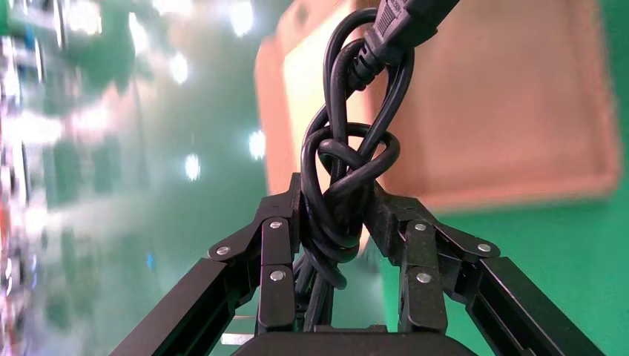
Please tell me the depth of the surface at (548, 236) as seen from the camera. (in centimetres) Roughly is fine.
It's 30 cm away.
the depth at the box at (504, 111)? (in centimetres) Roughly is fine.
Roughly 32 cm.
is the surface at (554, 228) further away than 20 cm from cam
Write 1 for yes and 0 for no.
1
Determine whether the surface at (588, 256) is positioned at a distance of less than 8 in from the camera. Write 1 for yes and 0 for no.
0
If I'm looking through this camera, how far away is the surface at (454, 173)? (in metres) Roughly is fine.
It's 0.35 m away.
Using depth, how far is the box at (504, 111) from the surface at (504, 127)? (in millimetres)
Just about 16 mm.
